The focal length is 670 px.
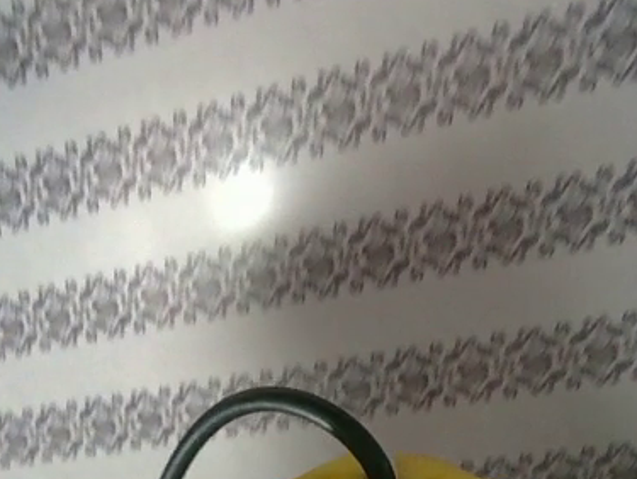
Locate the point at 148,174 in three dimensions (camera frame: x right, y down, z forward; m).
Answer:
(-0.161, -0.063, 0.656)

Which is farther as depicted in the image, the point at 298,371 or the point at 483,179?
the point at 298,371

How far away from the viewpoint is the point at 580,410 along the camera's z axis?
614 mm

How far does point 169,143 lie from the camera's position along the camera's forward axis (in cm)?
64.1

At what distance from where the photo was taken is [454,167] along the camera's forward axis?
1.893ft

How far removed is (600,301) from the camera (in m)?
0.577

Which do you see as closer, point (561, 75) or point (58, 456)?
point (561, 75)

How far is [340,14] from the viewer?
0.563 m

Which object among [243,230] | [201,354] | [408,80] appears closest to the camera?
[408,80]

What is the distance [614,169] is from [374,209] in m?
0.210

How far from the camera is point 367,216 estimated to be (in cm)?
61.2

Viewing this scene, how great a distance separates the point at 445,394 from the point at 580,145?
10.64 inches

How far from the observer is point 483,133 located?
1.840ft

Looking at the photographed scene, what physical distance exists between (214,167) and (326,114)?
12.0cm

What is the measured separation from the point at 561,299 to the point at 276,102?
0.311 metres

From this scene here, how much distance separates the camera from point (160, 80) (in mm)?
624

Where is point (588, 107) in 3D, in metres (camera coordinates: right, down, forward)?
(0.222, -0.108, 0.531)

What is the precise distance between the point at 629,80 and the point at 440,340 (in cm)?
28.4

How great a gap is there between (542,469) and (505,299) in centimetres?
18.5

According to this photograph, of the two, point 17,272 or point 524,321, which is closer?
point 524,321

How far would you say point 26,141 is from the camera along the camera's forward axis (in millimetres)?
678

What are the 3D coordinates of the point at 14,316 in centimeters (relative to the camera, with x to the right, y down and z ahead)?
(-32.7, 8.3, 74.8)

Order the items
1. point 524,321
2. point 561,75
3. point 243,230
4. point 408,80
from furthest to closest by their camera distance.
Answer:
1. point 243,230
2. point 524,321
3. point 408,80
4. point 561,75
